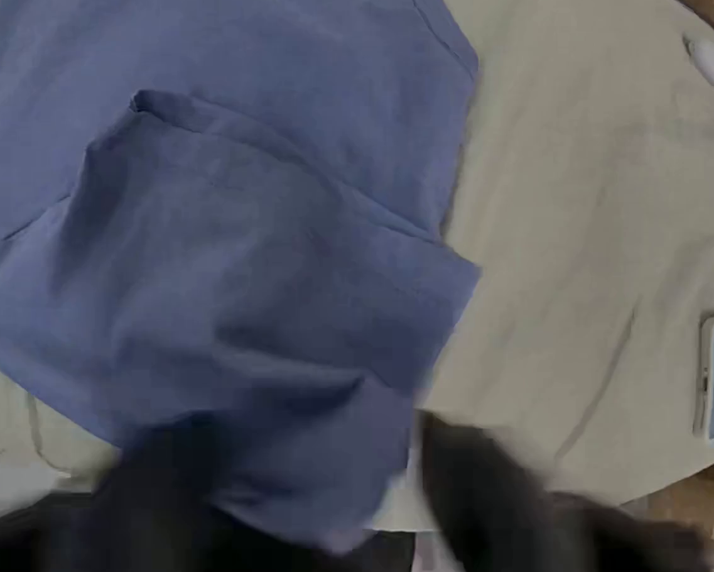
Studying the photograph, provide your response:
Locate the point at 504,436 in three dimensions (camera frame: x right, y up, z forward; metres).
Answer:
(0.057, -0.057, 0.122)

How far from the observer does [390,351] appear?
123 mm

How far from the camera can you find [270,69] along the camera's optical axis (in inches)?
5.06

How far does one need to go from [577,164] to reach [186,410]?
0.191 metres

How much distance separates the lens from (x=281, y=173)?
122mm

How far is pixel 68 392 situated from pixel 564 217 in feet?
0.707

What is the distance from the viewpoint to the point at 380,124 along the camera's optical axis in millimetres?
130

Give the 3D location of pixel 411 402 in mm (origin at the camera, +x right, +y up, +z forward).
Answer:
(20, -41, 121)

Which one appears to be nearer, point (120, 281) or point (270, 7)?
point (120, 281)

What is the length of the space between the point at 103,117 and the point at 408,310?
0.153m

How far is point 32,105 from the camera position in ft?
0.375

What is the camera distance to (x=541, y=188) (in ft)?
0.444

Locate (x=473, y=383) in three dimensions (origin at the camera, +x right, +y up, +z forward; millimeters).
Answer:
(42, -35, 123)

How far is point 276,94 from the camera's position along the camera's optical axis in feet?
0.417

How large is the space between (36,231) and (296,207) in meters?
0.115

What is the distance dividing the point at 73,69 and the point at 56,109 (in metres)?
0.025

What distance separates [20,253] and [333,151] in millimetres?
141

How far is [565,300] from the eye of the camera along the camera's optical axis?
0.427 ft

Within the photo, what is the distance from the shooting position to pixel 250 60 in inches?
5.05
